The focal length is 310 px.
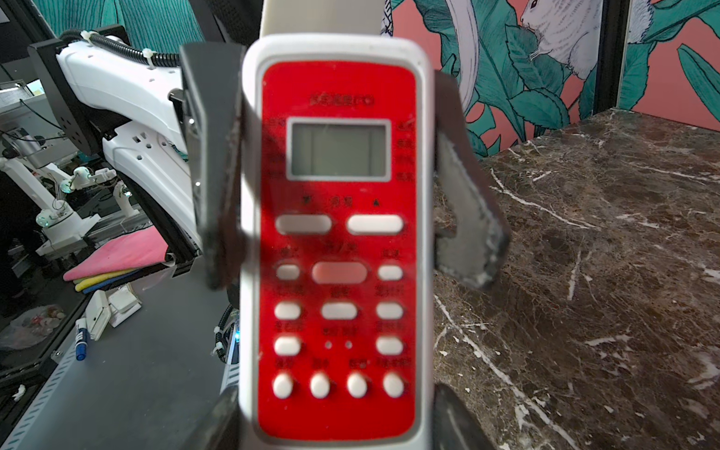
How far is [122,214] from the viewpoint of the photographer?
1.051 m

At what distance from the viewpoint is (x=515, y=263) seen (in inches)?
17.78

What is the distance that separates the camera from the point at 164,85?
24.6 cm

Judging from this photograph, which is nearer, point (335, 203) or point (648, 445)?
point (335, 203)

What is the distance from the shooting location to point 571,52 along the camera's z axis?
0.699 m

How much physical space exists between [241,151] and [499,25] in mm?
730

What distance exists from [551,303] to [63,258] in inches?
53.66

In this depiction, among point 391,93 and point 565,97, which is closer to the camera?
point 391,93

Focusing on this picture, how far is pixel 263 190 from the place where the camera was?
75 millimetres

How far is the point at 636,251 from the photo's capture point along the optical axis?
0.417 metres

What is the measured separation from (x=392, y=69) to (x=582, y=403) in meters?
0.350

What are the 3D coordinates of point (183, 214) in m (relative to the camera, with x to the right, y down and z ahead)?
(-0.215, -0.012, 0.361)

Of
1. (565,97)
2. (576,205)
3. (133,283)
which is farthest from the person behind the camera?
(565,97)

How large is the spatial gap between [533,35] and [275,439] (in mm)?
805

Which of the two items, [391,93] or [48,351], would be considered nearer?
[391,93]

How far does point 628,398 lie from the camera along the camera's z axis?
0.982 ft

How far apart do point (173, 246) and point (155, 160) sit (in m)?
0.384

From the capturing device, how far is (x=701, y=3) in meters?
0.553

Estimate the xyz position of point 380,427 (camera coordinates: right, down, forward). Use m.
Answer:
(0.005, 0.049, 0.081)

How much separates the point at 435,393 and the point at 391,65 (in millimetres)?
83

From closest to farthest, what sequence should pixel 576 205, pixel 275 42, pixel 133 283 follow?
1. pixel 275 42
2. pixel 576 205
3. pixel 133 283

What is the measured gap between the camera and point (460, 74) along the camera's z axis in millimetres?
668

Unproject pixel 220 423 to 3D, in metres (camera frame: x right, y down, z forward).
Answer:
(-0.033, 0.044, 0.071)
